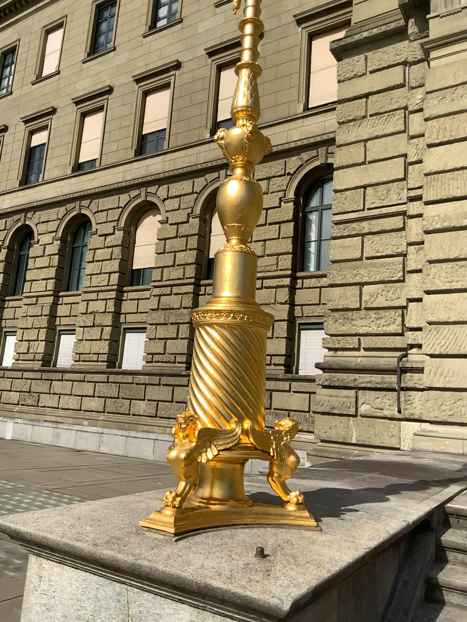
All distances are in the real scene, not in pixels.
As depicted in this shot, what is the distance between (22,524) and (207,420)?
896mm

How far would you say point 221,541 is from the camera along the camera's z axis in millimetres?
2002

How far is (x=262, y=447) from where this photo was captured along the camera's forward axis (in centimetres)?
244

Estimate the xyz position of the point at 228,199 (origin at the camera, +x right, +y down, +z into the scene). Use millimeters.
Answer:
(-20, -545, 2682)

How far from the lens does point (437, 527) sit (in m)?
3.37

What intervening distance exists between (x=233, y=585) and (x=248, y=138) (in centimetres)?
209

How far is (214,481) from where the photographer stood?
2.34 m

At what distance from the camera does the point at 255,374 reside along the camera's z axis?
2.47 meters

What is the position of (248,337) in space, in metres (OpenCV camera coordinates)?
(0.08, 0.16, 2.50)

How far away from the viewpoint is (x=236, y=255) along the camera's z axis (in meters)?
2.61

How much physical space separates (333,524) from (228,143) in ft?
6.52

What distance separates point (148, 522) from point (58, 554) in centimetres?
37

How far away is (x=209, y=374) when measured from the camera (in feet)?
7.91

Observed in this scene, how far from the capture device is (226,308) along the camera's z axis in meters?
2.50

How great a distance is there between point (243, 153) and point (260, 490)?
1.73m

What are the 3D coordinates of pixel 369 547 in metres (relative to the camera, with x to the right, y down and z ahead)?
(0.56, 1.00, 2.12)

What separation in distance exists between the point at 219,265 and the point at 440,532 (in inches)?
90.1

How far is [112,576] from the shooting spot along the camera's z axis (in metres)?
1.95
